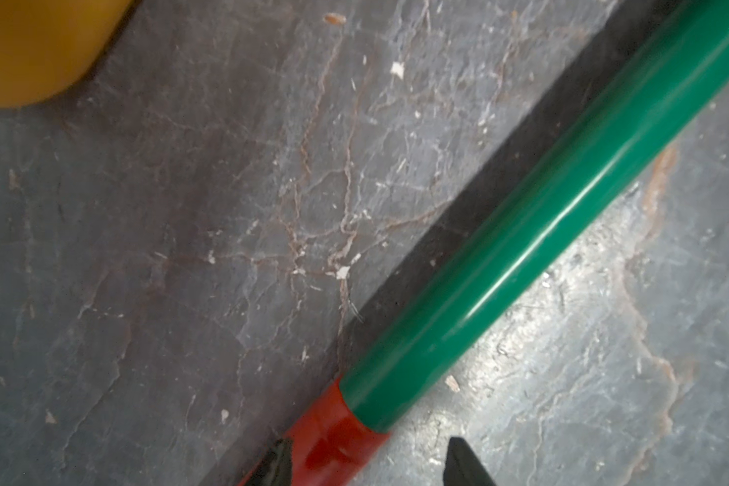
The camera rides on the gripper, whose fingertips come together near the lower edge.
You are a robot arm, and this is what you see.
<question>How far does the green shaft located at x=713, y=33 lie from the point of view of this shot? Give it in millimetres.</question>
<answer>86</answer>
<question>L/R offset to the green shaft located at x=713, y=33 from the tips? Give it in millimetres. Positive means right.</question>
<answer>+90</answer>
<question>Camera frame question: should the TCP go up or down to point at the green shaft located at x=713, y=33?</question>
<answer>up</answer>
